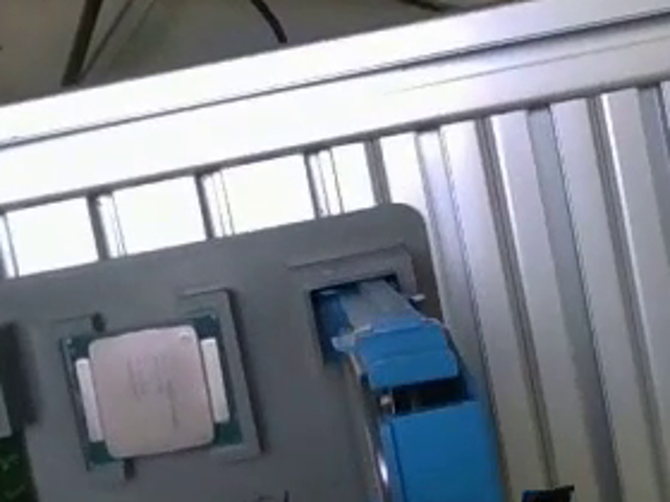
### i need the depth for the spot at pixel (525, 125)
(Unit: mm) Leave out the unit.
340

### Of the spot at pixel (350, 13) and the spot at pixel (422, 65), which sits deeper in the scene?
spot at pixel (350, 13)

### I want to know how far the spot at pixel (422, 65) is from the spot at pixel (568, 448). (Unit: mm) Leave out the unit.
147

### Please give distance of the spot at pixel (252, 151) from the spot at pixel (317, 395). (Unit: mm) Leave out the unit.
89

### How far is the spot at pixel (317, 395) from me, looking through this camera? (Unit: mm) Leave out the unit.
325

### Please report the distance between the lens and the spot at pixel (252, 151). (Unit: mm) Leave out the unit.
339

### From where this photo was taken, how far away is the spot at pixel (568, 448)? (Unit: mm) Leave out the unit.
340

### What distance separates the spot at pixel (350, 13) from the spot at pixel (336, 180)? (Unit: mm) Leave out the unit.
803

